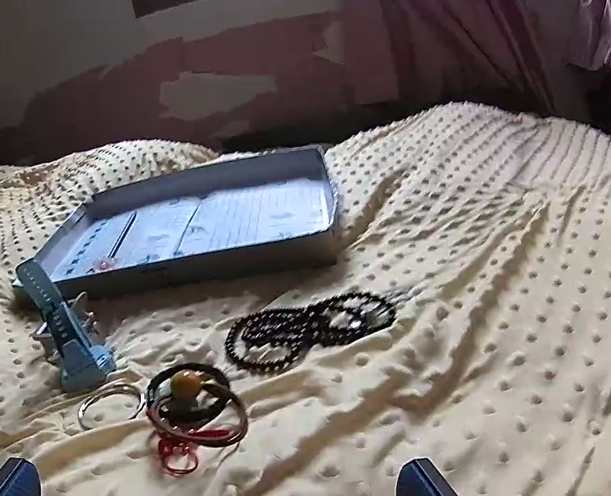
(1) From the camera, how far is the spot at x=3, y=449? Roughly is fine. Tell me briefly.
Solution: Along the camera's viewing axis, the spot at x=3, y=449 is 8 inches out.
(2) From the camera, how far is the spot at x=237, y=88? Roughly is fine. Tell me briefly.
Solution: Along the camera's viewing axis, the spot at x=237, y=88 is 50 inches out.
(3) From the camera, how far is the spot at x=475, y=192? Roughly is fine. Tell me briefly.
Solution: Along the camera's viewing axis, the spot at x=475, y=192 is 17 inches out.
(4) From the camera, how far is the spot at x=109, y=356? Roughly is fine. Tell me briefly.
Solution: Along the camera's viewing axis, the spot at x=109, y=356 is 11 inches out.
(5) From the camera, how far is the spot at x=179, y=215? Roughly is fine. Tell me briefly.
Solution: Along the camera's viewing axis, the spot at x=179, y=215 is 20 inches out.
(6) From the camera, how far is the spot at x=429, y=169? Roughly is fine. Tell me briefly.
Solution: Along the camera's viewing axis, the spot at x=429, y=169 is 19 inches out.
